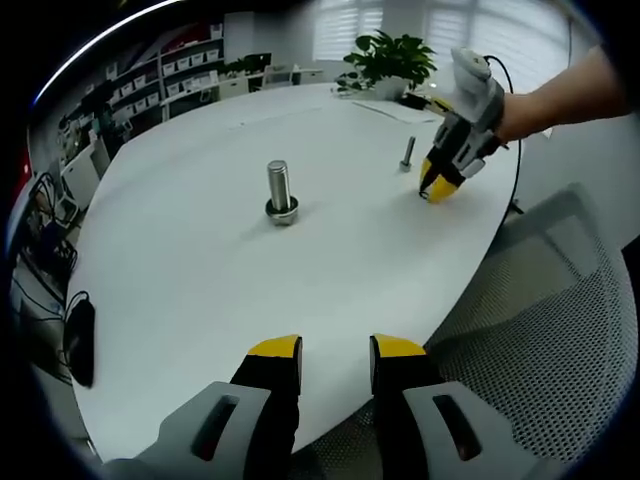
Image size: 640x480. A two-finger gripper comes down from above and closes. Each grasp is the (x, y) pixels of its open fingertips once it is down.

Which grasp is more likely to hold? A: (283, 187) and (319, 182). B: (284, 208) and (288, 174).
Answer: B

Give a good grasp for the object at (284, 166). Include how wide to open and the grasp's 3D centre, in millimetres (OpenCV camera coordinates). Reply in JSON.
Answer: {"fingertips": [[250, 194], [309, 191]], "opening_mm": 60, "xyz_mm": [-52, -52, 204]}

